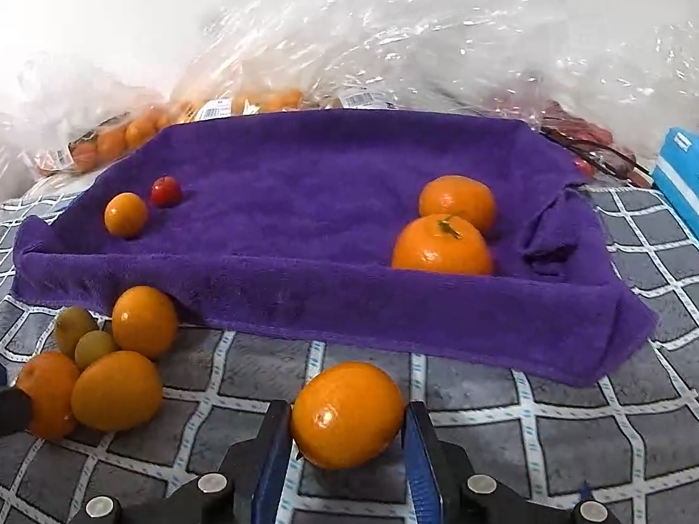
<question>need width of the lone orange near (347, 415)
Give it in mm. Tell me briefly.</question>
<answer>I'd estimate 35 millimeters.</answer>
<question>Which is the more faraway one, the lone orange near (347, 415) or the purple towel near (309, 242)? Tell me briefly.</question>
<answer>The purple towel is further away.</answer>
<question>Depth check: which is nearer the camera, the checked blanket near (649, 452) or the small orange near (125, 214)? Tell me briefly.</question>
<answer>The checked blanket is closer to the camera.</answer>
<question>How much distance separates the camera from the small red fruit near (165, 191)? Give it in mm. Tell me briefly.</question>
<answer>It's 246 millimeters away.</answer>
